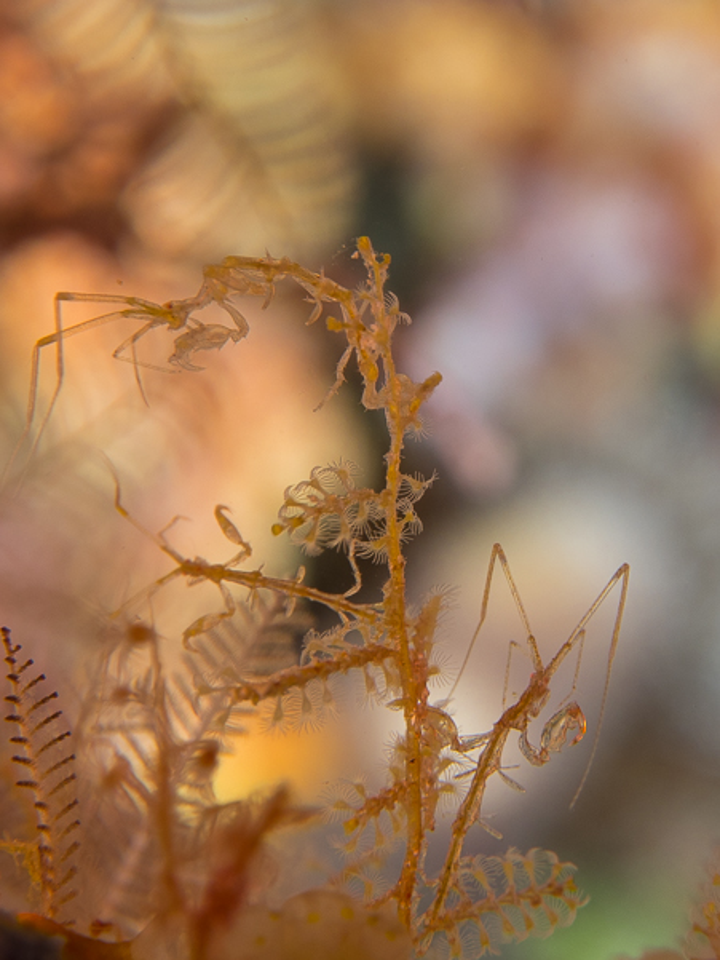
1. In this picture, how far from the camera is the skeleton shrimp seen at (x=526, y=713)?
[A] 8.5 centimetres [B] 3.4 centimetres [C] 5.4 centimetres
B
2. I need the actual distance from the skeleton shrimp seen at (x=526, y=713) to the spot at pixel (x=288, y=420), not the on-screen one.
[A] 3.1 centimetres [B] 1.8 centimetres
B
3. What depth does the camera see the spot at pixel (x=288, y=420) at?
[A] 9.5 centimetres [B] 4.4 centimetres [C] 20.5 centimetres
B
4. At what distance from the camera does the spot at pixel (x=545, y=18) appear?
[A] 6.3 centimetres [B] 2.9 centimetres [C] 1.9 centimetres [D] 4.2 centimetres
D
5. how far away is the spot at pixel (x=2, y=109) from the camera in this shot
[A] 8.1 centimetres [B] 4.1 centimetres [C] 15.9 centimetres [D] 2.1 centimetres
B
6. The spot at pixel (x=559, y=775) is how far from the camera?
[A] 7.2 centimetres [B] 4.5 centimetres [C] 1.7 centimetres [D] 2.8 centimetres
B
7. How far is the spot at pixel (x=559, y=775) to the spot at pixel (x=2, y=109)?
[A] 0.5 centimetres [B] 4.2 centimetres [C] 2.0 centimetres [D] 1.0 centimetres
B
